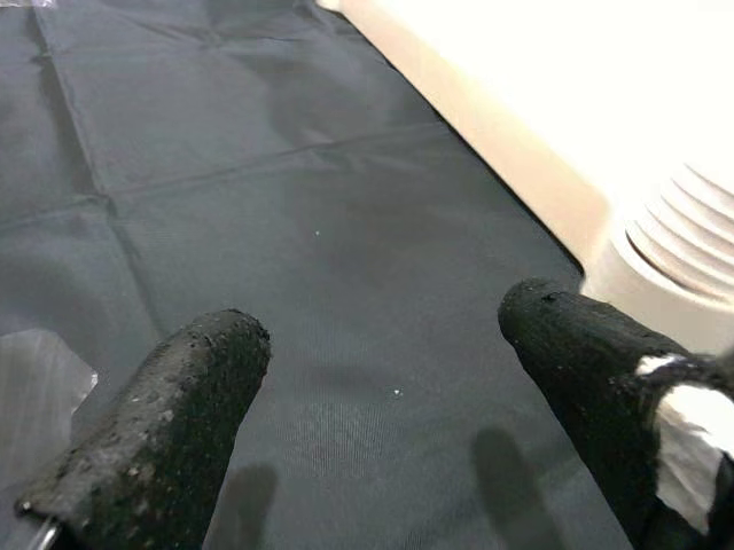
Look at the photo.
Question: What's the camera's distance to the point at (431, 172)?
(A) 24cm
(B) 17cm
(C) 12cm
(D) 34cm
Answer: (A)

Question: depth from camera for the point at (517, 240)
(A) 11cm
(B) 21cm
(C) 6cm
Answer: (B)

Question: What distance is the point at (373, 439) from the camera at?
(A) 20cm
(B) 14cm
(C) 29cm
Answer: (B)

Question: Report the depth value at the point at (335, 73).
(A) 7cm
(B) 15cm
(C) 62cm
(D) 31cm
Answer: (D)

